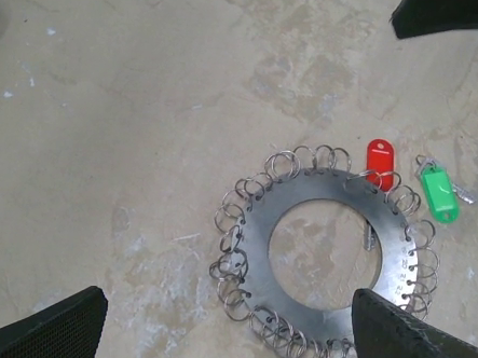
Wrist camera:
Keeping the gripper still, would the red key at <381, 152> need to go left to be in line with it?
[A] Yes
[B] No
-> [A]
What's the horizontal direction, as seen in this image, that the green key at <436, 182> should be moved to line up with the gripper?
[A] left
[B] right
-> [A]
